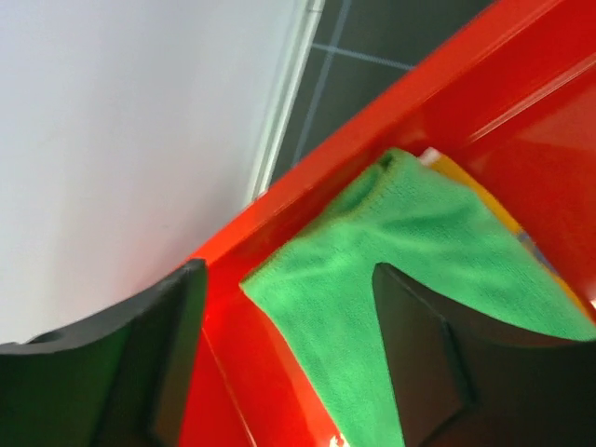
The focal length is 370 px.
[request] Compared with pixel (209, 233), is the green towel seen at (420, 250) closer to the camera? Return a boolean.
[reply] True
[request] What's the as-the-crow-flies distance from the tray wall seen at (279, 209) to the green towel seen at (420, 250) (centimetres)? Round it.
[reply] Approximately 7 cm
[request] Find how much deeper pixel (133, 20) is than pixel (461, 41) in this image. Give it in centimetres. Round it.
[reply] Approximately 8 cm
